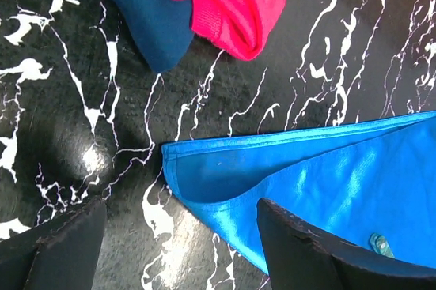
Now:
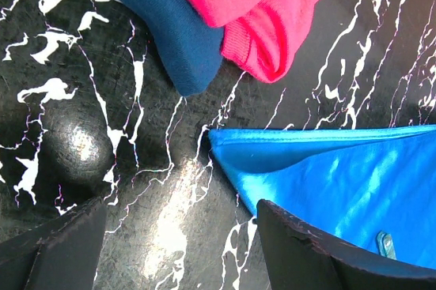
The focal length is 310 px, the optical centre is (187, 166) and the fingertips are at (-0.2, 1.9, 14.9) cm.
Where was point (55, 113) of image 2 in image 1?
[31, 93]
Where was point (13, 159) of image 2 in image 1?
out of view
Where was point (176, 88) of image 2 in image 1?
[151, 67]
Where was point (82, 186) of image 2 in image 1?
[62, 165]
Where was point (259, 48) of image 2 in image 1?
[232, 24]
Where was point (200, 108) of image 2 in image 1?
[178, 88]
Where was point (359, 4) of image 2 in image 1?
out of view
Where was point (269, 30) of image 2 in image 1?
[239, 5]
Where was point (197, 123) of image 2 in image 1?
[176, 102]
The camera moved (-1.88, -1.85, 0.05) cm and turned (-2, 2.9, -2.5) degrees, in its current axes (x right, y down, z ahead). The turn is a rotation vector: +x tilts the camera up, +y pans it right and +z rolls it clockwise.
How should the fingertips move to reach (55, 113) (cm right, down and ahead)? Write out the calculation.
In image 1: (31, 93)
Lens distortion: small
Corrected for the turn = (31, 93) rotated by (2, -2.9, 2.5) degrees = (13, 72)
Shift in x = 13 − 55 = -42 px
Pixels from centre = 13 − 187 = -174 px
Depth = (focal length × move right − pixels from centre × move ahead) ÷ shift = (310 × (-1.88) − (-174) × 0.05) ÷ (-42) = (-582.8 − (-8.7)) ÷ (-42) = -574.1 ÷ (-42) = 13.7 cm
Right of the camera = (x − centre x) × depth ÷ focal length = (55 − 187) × 13.7 ÷ 310 = -5.8 cm
Down from the camera = (y − centre y) × depth ÷ focal length = (113 − 166) × 13.7 ÷ 310 = -2.3 cm
From the fingertips = (right, down, depth) − fingertips = (-5.8, -2.3, 13.7) − (-0.2, 1.9, 14.9) = (-5.6, -4.2, -1.2) cm
Would the fingertips close on that exact spot? no
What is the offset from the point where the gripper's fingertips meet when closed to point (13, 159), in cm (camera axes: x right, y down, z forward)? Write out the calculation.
In image 1: out of view, so can't triangulate
Depth by eye ≈ 13.1 cm
Right of the camera = (x − centre x) × depth ÷ focal length = (13 − 187) × 13.1 ÷ 310 = -7.4 cm
Down from the camera = (y − centre y) × depth ÷ focal length = (159 − 166) × 13.1 ÷ 310 = -0.3 cm
From the fingertips = (right, down, depth) − fingertips = (-7.4, -0.3, 13.1) − (-0.2, 1.9, 14.9) = (-7.2, -2.2, -1.8) cm
Would the fingertips close on that exact spot? no
